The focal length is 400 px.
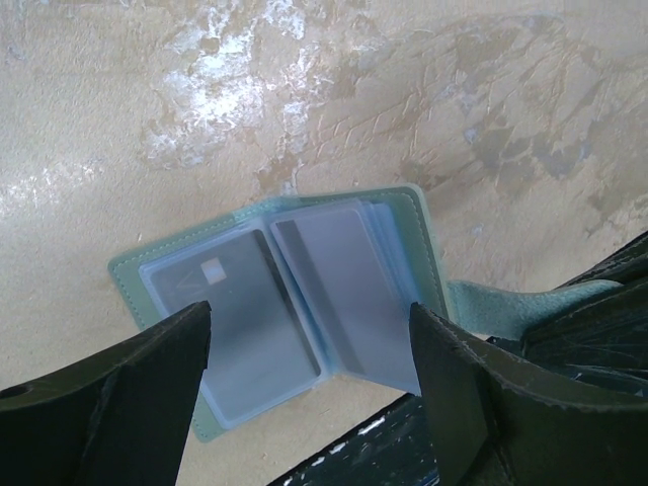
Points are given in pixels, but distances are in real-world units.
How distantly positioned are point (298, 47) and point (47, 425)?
0.17 metres

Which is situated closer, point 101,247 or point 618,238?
point 101,247

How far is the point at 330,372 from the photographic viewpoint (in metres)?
0.22

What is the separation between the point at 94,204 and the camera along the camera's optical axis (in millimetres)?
167

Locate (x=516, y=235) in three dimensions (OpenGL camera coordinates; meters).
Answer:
(0.113, 0.007, -0.239)

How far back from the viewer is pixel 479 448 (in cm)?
8.2

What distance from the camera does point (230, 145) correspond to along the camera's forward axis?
178 mm

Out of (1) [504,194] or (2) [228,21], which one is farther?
(1) [504,194]

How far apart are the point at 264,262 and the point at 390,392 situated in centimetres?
11.4

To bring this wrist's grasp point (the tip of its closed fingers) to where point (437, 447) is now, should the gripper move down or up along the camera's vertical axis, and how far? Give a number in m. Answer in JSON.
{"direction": "down", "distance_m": 0.033}

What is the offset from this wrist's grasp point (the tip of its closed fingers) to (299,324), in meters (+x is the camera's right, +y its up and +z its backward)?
(-0.008, -0.016, -0.055)

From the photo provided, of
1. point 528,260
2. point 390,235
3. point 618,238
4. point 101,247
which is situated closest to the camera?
point 390,235

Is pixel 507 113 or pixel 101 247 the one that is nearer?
pixel 101 247

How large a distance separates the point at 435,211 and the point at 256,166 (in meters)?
0.10

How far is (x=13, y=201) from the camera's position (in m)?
0.16

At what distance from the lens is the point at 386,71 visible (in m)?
0.19

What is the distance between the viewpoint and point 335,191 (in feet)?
0.65

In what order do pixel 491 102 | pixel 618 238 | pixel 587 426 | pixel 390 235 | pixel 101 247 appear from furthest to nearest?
pixel 618 238, pixel 491 102, pixel 101 247, pixel 390 235, pixel 587 426

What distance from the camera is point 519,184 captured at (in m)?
0.23

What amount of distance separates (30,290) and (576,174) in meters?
0.30

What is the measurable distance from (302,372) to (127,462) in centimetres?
13.1

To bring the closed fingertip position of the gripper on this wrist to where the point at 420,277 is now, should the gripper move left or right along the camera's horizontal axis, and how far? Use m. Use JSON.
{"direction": "right", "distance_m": 0.043}

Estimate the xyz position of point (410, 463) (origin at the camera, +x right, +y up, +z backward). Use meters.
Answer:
(0.051, -0.137, -0.247)

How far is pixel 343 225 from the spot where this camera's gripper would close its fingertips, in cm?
3.6

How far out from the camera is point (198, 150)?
17.5cm

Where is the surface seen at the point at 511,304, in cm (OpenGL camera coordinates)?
(6.0, -1.9, -13.0)

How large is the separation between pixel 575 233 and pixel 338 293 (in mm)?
174
